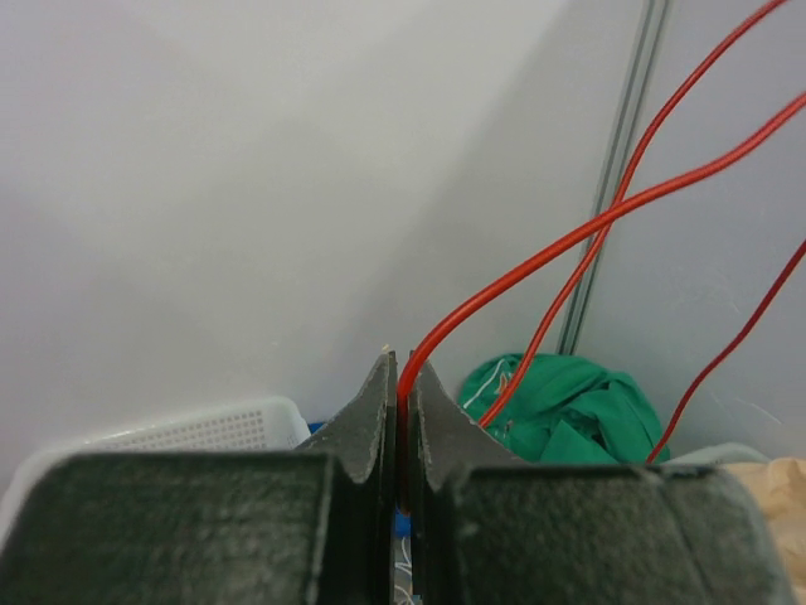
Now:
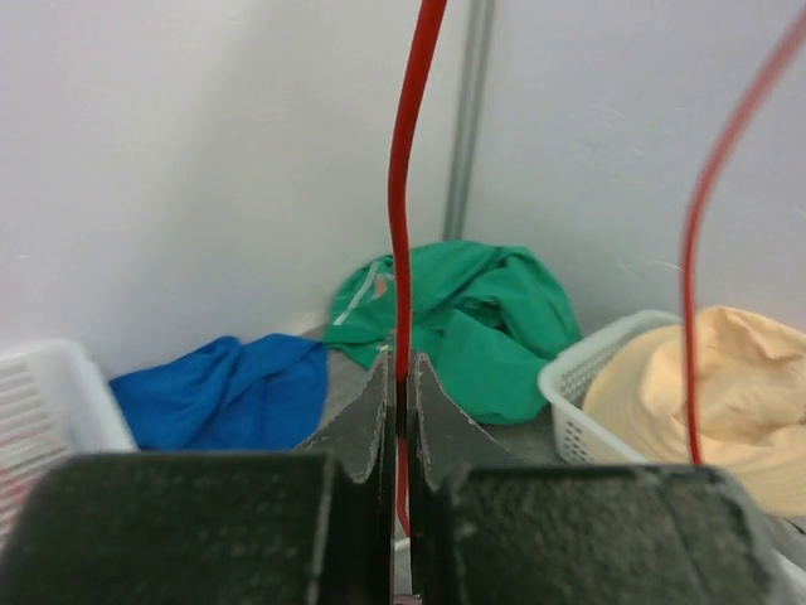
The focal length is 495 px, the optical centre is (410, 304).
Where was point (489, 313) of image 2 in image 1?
[589, 423]
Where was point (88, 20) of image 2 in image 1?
[342, 206]
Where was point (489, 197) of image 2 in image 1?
[604, 316]
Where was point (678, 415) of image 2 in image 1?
hidden
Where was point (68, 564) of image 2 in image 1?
on the gripper
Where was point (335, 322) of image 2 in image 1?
[463, 404]
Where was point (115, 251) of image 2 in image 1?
[324, 341]
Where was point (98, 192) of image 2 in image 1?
[323, 304]
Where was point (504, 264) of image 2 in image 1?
[606, 386]
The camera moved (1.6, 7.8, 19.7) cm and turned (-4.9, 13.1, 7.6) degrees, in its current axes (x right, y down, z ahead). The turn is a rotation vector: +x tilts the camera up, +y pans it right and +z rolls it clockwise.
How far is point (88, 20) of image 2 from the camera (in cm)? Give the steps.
In image 1: (342, 206)
Lens distortion: small
Corrected for the turn = (342, 206) rotated by (4.9, -13.1, -7.6) degrees = (201, 172)
Shift in y = 172 - 20 = 152 px
Pixels from centre = 172 - 304 = -132 px
Depth = (focal length * move down - pixels from centre * move ahead) / shift = (495 * 7.8 - (-132) * 19.7) / 152 = (3861 - (-2600.4)) / 152 = 6461.4 / 152 = 42.5 cm
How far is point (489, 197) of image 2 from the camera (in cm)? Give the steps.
In image 1: (604, 316)
Lens distortion: small
Corrected for the turn = (604, 316) rotated by (4.9, -13.1, -7.6) degrees = (480, 257)
Shift in y = 257 - 197 = 60 px
Pixels from centre = 257 - 304 = -47 px
Depth = (focal length * move down - pixels from centre * move ahead) / shift = (495 * 7.8 - (-47) * 19.7) / 60 = (3861 - (-925.9)) / 60 = 4786.9 / 60 = 79.8 cm
